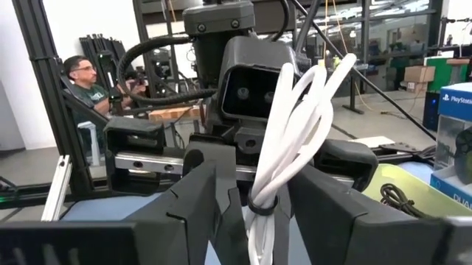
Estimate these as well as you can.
Q: Determine whether the blue box at pixel (451, 176) is within 80 centimetres of the end-effector fingertips. Reply YES or NO.
A: YES.
